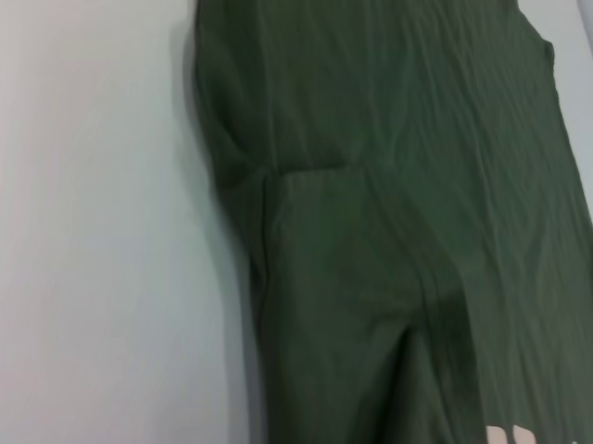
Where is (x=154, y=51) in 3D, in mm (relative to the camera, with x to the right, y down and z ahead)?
(-46, -59, 193)

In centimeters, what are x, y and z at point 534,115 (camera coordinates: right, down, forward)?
(22.6, -10.3, 52.8)

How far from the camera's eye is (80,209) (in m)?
0.155

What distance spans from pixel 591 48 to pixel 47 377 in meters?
1.040

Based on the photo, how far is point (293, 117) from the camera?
9.05 inches

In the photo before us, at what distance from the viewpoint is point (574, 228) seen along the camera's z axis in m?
0.515

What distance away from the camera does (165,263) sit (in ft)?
0.558

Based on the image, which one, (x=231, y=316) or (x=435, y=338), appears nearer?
(x=231, y=316)

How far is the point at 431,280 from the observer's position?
278 mm

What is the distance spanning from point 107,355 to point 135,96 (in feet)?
0.271

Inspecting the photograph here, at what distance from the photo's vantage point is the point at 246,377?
0.590 ft

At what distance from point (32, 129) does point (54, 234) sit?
29 millimetres

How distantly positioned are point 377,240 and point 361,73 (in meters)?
0.093

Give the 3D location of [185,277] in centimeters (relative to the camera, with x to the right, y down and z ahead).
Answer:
(-3.2, 1.6, 17.4)

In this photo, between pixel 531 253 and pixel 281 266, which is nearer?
pixel 281 266

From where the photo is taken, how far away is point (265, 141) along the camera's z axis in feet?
0.686

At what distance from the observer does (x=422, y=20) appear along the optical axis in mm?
380

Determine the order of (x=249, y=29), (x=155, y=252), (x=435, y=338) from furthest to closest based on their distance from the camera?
(x=435, y=338) > (x=249, y=29) > (x=155, y=252)

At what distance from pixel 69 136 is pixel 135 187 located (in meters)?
0.023

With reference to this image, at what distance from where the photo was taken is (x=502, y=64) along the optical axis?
0.497m

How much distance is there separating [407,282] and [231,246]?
101mm

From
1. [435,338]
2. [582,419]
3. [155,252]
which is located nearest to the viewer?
[155,252]
